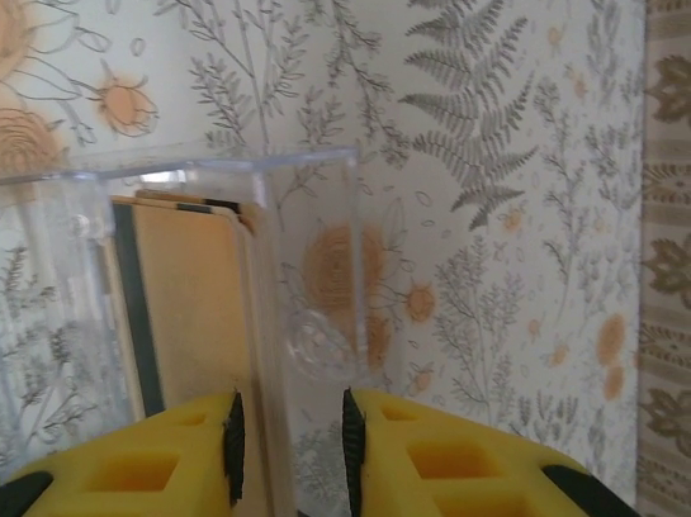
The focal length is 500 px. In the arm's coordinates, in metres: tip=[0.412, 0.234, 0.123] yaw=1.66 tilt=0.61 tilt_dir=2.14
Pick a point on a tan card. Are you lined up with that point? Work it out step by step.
Tan card: pixel (190, 302)
Spot straight below the gripper: (273, 395)
Gap right in the image ~ -0.010 m
Gap up in the image ~ 0.017 m
Image right, in the arm's axes = (cos(yaw), sin(yaw)) = (cos(1.66), sin(1.66)) = (-0.089, 0.996)
Image up, in the arm's axes = (-sin(yaw), cos(yaw)) = (-0.996, -0.089)
Move = gap right * image right + gap up * image up = -0.010 * (-0.089, 0.996) + 0.017 * (-0.996, -0.089) = (-0.016, -0.011) m
Goal = tip + move = (0.412, 0.234) + (-0.016, -0.011) = (0.396, 0.223) m
Distance to move = sqrt((-0.016)**2 + (-0.011)**2) = 0.019 m
Lined up (within 0.02 m)? 0.019 < 0.02, so yes
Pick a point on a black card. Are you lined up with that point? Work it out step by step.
Black card: pixel (131, 302)
Spot straight below the gripper: (273, 395)
Gap right in the image ~ -0.018 m
Gap up in the image ~ 0.013 m
Image right, in the arm's axes = (cos(yaw), sin(yaw)) = (cos(1.66), sin(1.66)) = (-0.089, 0.996)
Image up, in the arm's axes = (-sin(yaw), cos(yaw)) = (-0.996, -0.089)
Move = gap right * image right + gap up * image up = -0.018 * (-0.089, 0.996) + 0.013 * (-0.996, -0.089) = (-0.011, -0.019) m
Goal = tip + move = (0.412, 0.234) + (-0.011, -0.019) = (0.401, 0.215) m
Distance to move = sqrt((-0.011)**2 + (-0.019)**2) = 0.022 m
Lined up (within 0.02 m)? 0.022 >= 0.02, so no
